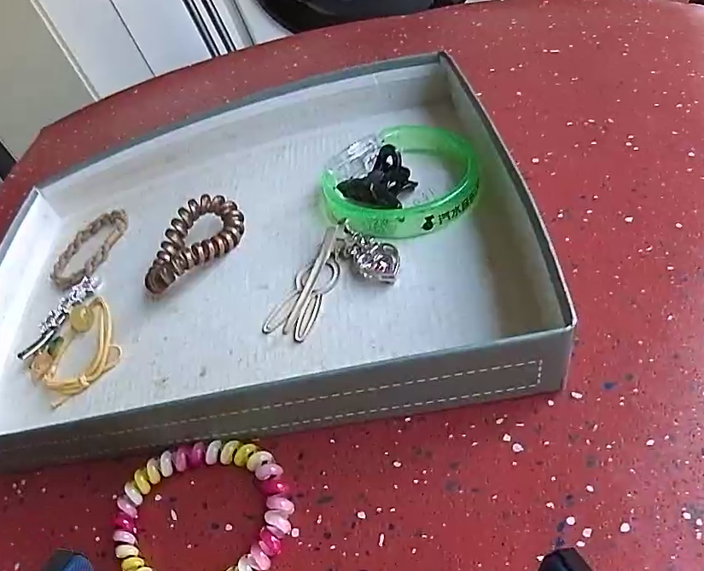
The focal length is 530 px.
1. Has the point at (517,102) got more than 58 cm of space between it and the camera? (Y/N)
N
